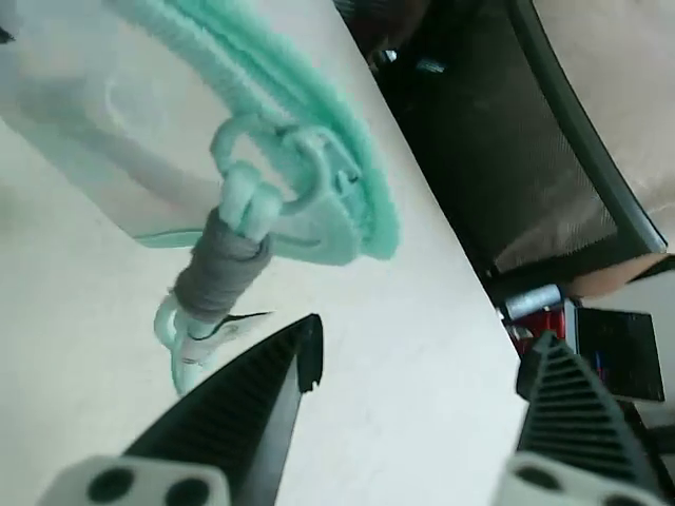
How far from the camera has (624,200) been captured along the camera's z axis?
1.747 ft

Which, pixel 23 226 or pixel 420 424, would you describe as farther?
pixel 420 424

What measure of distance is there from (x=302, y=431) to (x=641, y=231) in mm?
432

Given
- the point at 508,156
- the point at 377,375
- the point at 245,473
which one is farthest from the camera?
the point at 508,156

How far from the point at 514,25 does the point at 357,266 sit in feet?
1.046

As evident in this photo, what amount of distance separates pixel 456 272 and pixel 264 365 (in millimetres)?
476

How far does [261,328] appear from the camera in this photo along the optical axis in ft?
1.224

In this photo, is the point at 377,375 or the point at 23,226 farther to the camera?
the point at 377,375

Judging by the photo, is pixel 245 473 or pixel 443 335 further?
pixel 443 335

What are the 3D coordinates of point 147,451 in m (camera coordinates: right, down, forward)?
(-0.034, 0.034, 0.081)

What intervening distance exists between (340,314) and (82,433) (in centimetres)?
21.7

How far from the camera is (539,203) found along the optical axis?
0.630 meters

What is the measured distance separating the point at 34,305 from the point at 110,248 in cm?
5.8

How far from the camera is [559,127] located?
55.7 centimetres

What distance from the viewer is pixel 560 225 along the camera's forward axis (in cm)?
62.3

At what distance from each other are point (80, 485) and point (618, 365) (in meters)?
1.359

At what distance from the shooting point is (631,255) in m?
0.556

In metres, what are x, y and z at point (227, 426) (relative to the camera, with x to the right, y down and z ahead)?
(-0.023, 0.032, 0.089)

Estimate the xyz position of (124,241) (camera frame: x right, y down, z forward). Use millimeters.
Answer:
(-155, -8, 329)

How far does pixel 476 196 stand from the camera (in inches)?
27.86

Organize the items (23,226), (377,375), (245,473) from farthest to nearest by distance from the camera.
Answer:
(377,375)
(23,226)
(245,473)

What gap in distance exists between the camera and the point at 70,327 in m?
0.290

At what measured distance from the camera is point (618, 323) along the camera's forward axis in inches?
45.98
